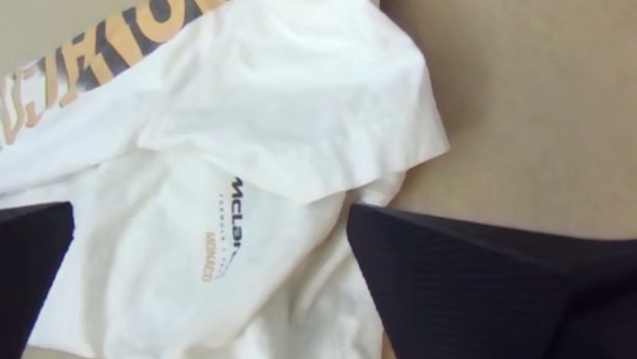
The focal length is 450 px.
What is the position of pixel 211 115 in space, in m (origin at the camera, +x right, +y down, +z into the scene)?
(-0.074, -0.044, 0.300)

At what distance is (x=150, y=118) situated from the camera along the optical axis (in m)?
0.314

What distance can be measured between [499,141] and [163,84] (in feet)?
0.796

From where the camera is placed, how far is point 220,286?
0.283 metres

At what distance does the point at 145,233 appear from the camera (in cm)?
32.3

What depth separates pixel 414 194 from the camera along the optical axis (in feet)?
0.918

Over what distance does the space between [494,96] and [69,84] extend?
1.190 feet

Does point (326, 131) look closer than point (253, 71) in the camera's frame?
Yes

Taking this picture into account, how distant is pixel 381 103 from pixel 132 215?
0.691 ft

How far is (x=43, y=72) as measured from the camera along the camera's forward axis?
1.260 feet

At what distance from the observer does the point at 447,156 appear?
0.902 feet

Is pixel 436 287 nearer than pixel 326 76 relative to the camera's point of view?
Yes

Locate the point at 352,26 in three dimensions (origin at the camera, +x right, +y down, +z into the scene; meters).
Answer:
(0.022, -0.088, 0.251)

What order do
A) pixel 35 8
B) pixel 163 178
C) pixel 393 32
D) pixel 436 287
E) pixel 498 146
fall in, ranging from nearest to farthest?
pixel 436 287 < pixel 393 32 < pixel 498 146 < pixel 163 178 < pixel 35 8

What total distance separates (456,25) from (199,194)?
0.213 m

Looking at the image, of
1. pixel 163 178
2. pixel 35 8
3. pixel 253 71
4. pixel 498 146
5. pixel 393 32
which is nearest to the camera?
pixel 393 32

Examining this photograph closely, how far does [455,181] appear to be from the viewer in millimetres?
272

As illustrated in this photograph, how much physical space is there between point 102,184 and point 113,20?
162 mm

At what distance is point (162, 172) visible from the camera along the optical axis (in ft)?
1.052

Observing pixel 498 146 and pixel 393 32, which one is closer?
pixel 393 32

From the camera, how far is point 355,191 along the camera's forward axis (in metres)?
0.277

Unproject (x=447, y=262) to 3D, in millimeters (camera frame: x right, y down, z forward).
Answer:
(23, 15, 76)
